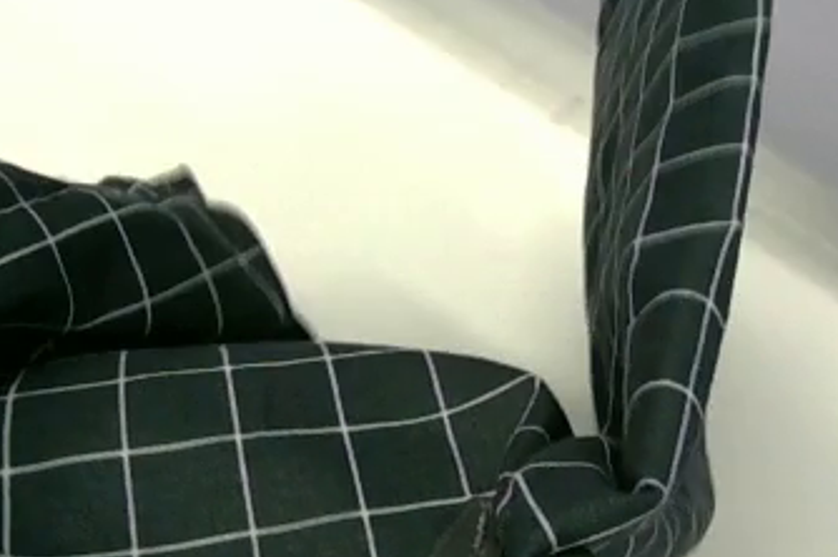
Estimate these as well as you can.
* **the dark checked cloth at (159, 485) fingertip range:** 20.2 cm.
